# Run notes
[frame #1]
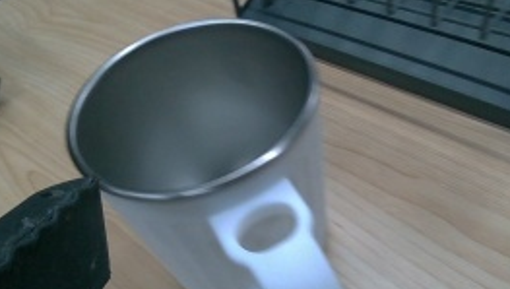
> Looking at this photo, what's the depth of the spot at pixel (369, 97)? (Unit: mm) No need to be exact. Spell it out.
Two hundred sixty-six millimetres.
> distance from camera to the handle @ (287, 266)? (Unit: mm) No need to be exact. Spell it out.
One hundred ten millimetres.
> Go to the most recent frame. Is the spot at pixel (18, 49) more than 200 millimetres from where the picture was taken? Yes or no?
Yes.
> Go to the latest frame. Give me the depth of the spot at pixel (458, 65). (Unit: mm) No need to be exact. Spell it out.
Two hundred forty-five millimetres.
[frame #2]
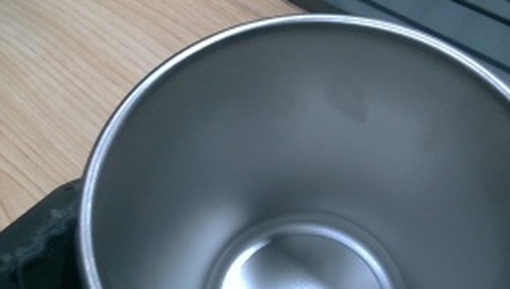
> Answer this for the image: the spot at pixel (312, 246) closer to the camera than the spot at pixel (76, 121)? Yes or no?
Yes.
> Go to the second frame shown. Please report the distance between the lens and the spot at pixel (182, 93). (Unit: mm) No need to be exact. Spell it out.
Eighty-four millimetres.
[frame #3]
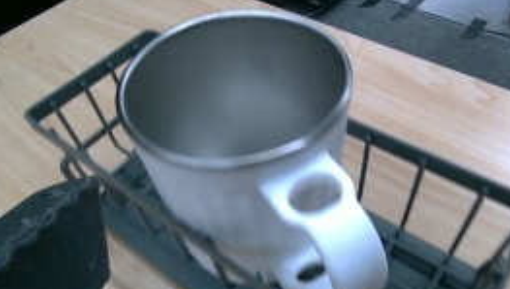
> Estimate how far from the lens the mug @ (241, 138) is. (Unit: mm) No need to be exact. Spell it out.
Two hundred five millimetres.
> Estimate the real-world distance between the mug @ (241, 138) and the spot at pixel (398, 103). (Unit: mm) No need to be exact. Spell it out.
One hundred ninety-one millimetres.
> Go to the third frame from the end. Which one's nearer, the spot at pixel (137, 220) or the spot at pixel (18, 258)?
The spot at pixel (18, 258).
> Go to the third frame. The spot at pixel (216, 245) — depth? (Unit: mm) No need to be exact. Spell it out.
One hundred sixty-nine millimetres.
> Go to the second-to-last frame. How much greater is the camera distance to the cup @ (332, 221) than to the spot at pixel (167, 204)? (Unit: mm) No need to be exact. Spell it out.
Twenty-two millimetres.
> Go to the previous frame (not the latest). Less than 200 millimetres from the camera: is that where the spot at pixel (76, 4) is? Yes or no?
No.
